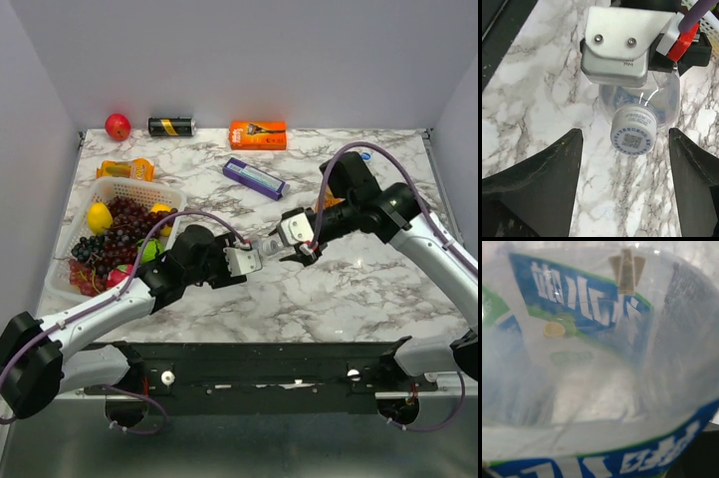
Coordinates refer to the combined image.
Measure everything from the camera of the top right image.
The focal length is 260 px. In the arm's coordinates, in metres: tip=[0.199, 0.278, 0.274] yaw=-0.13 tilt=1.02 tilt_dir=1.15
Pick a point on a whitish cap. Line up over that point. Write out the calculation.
Whitish cap: pixel (633, 131)
Going straight down, the gripper lands at: (617, 134)
Gap right in the image ≈ 0.008 m
Gap up in the image ≈ 0.002 m
Image right, in the arm's axes = (cos(yaw), sin(yaw)) = (cos(-0.13), sin(-0.13)) = (0.992, -0.130)
Image up, in the arm's axes = (-sin(yaw), cos(yaw)) = (0.130, 0.992)
Move = gap right · image right + gap up · image up = 0.008 · (0.992, -0.130) + 0.002 · (0.130, 0.992) = (0.008, 0.001) m
Goal = tip + move = (0.199, 0.278) + (0.008, 0.001) = (0.207, 0.279) m
Length of the move = √(0.008² + 0.001²) = 0.008 m
Already lined up (within 0.02 m)? 0.008 < 0.02, so yes
